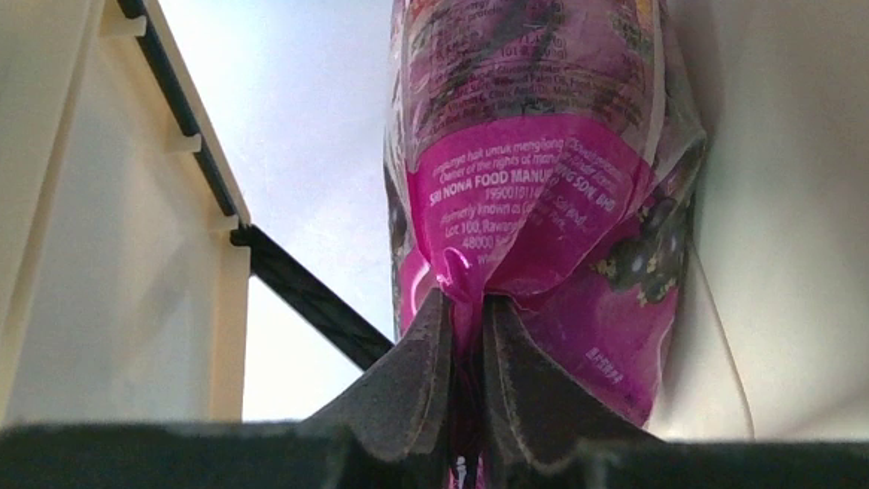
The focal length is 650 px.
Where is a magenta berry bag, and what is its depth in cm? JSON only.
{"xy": [546, 136], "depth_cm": 13.0}
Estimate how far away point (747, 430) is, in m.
0.158
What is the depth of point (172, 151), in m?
0.332
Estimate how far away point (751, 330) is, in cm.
15.2
